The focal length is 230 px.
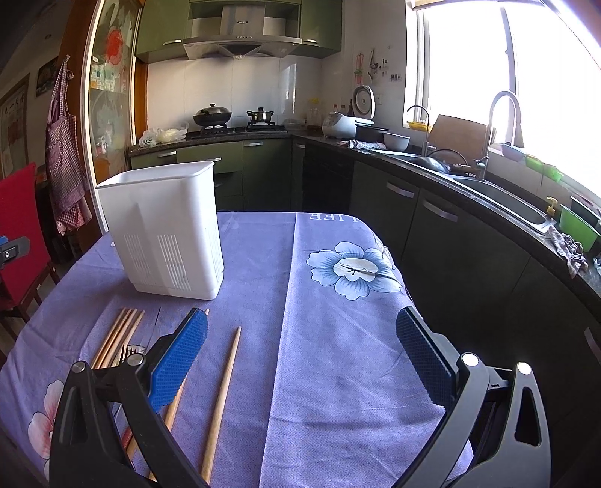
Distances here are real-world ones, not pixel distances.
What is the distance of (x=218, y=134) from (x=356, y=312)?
1.71 m

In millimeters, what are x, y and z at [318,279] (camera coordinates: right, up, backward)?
(28, -43, -316)

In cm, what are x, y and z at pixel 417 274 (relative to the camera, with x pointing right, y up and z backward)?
(39.6, -9.0, -69.8)

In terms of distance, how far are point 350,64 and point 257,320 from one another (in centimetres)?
214.6

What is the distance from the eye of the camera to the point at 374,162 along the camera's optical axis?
2.671 ft

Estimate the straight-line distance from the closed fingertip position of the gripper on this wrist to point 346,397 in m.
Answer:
0.11

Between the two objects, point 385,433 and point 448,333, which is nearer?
point 385,433

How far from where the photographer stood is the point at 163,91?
149.4 cm

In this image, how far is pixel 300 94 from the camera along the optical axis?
1.97 meters

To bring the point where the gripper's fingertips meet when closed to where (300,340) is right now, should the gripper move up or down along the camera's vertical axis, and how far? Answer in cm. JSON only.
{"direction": "down", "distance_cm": 6.0}

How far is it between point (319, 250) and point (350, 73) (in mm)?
1961

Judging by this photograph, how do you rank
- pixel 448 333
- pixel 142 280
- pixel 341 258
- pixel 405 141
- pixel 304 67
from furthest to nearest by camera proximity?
pixel 304 67
pixel 405 141
pixel 448 333
pixel 341 258
pixel 142 280

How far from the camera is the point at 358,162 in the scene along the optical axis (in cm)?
91.8

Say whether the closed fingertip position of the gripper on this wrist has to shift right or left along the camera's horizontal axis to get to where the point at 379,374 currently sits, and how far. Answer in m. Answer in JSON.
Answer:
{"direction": "right", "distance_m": 0.078}

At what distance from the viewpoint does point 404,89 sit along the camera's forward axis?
1.14 m

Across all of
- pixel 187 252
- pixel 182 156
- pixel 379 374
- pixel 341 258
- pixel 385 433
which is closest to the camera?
pixel 385 433

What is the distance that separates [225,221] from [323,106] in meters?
2.06

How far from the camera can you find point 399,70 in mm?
1104

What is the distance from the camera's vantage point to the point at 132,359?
0.06m

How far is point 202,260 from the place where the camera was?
23.3cm

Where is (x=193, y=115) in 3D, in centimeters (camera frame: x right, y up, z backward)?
(-97.4, 122.9, -172.7)

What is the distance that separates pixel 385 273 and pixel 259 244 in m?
0.21

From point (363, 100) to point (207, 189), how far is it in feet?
5.22

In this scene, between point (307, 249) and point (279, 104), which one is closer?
point (307, 249)

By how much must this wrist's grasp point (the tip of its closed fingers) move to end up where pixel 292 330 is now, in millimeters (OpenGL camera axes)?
(-8, -53, -110)

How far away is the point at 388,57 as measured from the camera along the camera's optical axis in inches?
44.90

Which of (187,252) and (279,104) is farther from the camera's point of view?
(279,104)
